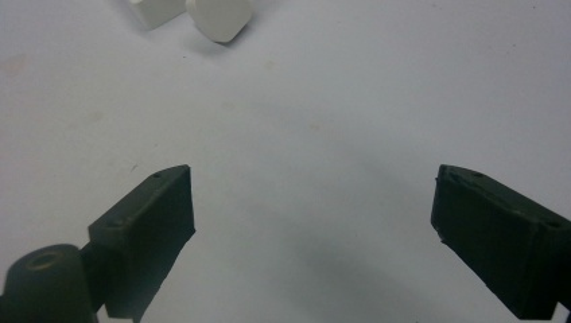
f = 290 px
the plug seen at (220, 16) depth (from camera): 19.6 cm.
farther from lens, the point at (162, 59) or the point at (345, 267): The point at (162, 59).
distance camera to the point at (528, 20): 21.1 cm.
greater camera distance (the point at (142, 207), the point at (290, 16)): The point at (290, 16).
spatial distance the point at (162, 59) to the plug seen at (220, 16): 5.3 cm.
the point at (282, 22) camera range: 22.0 cm.
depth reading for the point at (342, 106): 19.0 cm.
